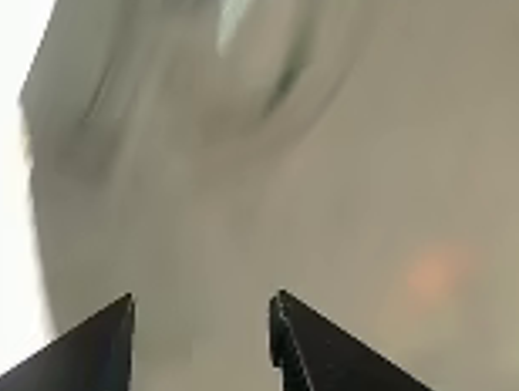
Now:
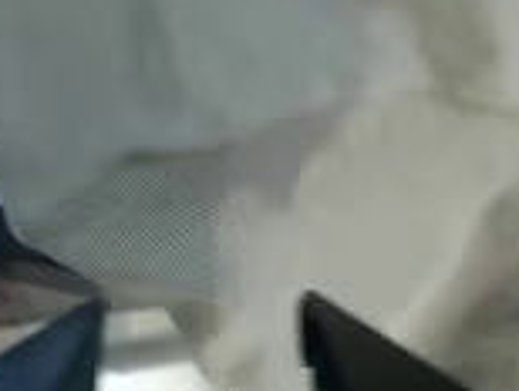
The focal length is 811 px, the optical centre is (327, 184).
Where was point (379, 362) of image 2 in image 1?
on the gripper
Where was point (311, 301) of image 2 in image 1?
on the gripper
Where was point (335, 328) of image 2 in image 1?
on the gripper
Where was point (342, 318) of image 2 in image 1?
on the gripper
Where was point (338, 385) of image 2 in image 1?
on the gripper
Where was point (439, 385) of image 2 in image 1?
on the gripper
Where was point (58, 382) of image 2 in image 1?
on the gripper
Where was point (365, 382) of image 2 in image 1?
on the gripper
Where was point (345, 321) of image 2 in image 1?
on the gripper
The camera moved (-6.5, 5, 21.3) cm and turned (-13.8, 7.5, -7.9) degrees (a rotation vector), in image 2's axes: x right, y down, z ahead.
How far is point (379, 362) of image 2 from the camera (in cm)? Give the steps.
Match in image 1: it moves with the camera, so can't triangulate
Estimated depth ≈ 12.8 cm
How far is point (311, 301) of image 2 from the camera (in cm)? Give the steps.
Match in image 1: it moves with the camera, so can't triangulate
Estimated depth ≈ 15.9 cm
